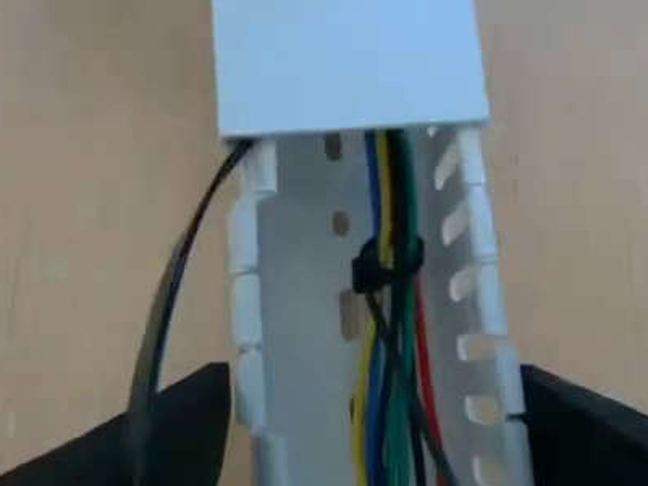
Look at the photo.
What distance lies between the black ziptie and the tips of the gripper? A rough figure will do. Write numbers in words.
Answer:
Three centimetres.
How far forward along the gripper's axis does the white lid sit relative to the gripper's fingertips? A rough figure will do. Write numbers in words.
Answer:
One centimetre.
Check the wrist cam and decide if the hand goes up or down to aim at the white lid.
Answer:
Up.
